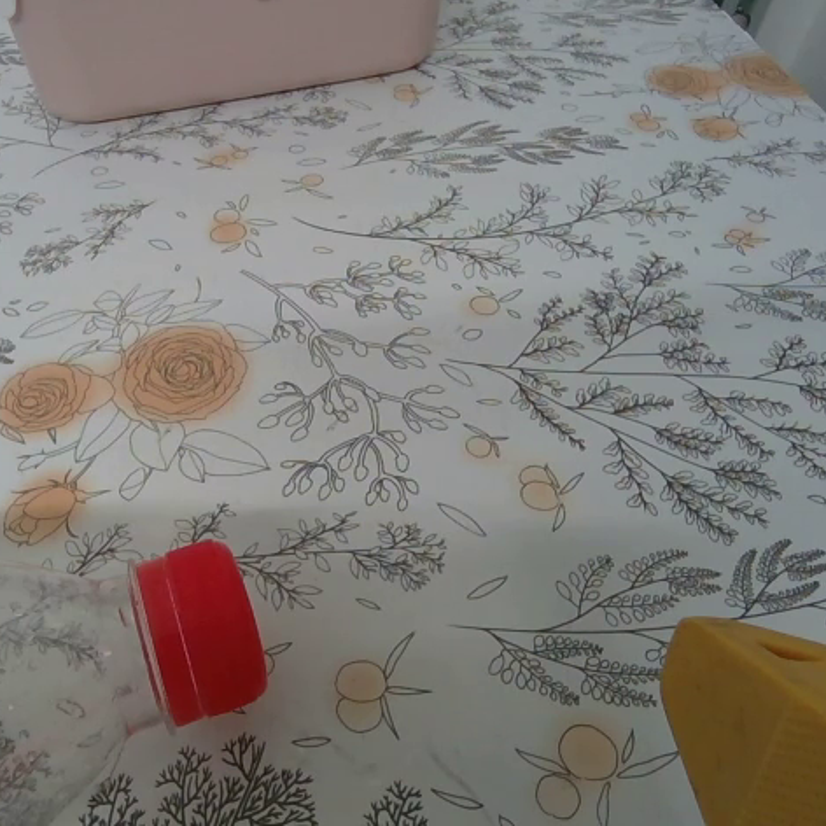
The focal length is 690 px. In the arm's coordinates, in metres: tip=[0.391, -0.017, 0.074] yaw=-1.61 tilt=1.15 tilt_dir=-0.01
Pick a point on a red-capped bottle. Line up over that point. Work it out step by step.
Red-capped bottle: at (198, 629)
Where the gripper would land: (331, 761)
Error right in the image ≈ -0.020 m
Error up in the image ≈ 0.012 m
Image right, in the arm's axes = (cos(yaw), sin(yaw)) = (cos(-1.61), sin(-1.61)) = (-0.039, -0.999)
Image up, in the arm's axes = (-sin(yaw), cos(yaw)) = (0.999, -0.039)
Move = error right × image right + error up × image up = -0.020 × (-0.039, -0.999) + 0.012 × (0.999, -0.039) = (0.013, 0.020) m
Target = tip + move = (0.391, -0.017) + (0.013, 0.020) = (0.404, 0.003) m
Distance to move = √(0.013² + 0.020²) = 0.024 m
Lined up already (within 0.02 m)? 0.024 ≥ 0.02, so no
